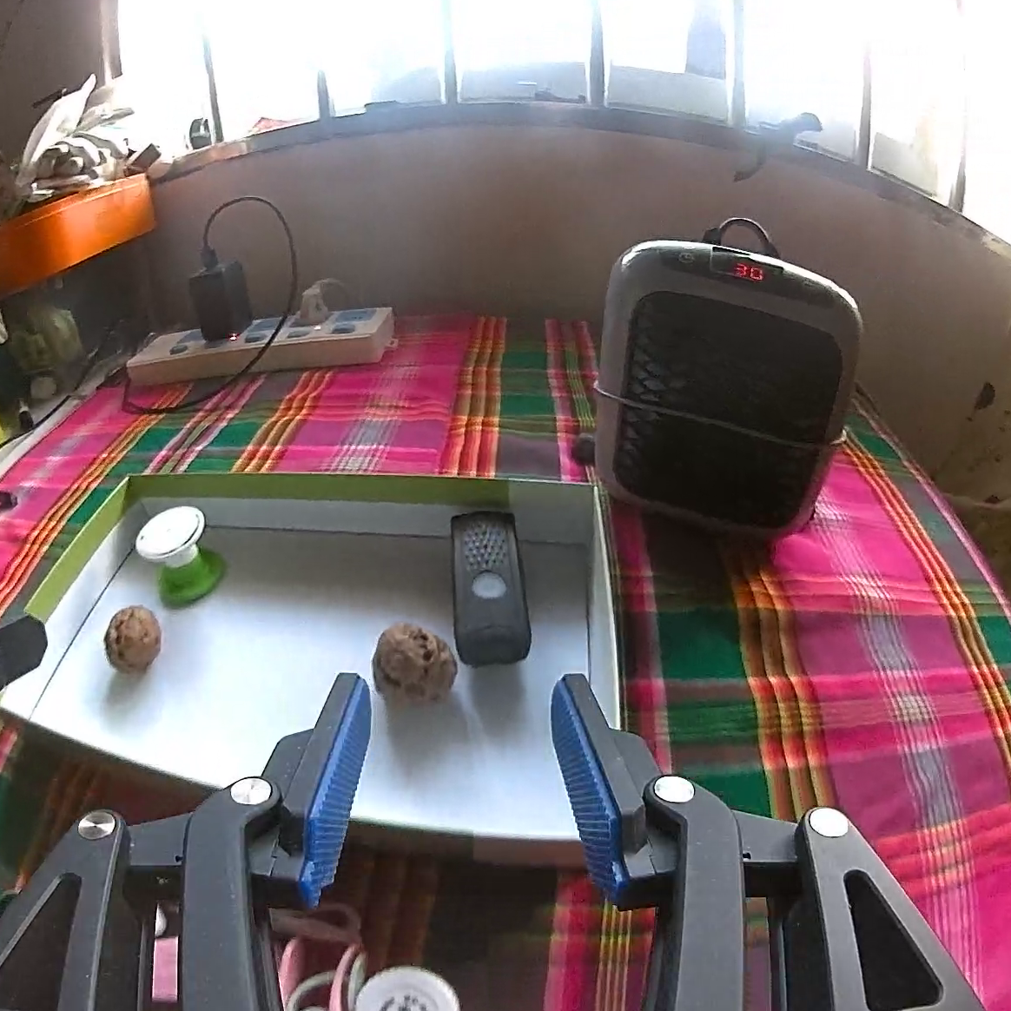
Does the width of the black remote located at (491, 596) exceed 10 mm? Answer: Yes
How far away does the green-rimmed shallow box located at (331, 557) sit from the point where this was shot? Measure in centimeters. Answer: It's about 24.3 cm away.
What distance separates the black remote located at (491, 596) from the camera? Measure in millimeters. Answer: It's 193 mm away.
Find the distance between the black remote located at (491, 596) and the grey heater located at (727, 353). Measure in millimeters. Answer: Roughly 137 mm.
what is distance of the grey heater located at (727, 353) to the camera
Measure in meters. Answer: I'd estimate 0.185 m.
